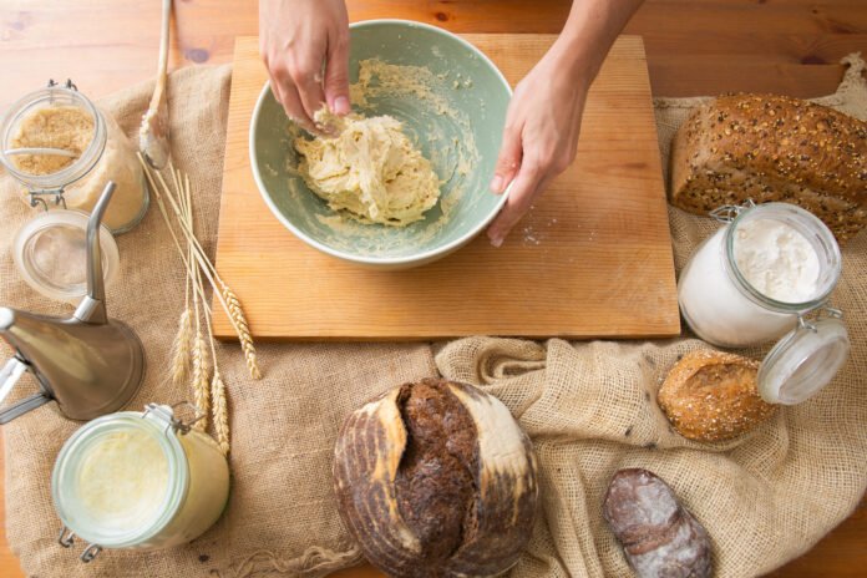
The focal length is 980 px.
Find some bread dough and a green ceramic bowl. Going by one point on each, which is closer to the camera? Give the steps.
Bread dough: at (368, 170), depth ≈ 90.0 cm
Green ceramic bowl: at (429, 132), depth ≈ 99.5 cm
Depths: 90.0 < 99.5
Closer to the camera: bread dough
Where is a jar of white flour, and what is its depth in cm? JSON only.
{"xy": [770, 295], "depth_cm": 86.2}
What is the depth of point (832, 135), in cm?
89.2
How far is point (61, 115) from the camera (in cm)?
89.6
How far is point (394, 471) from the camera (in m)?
0.795
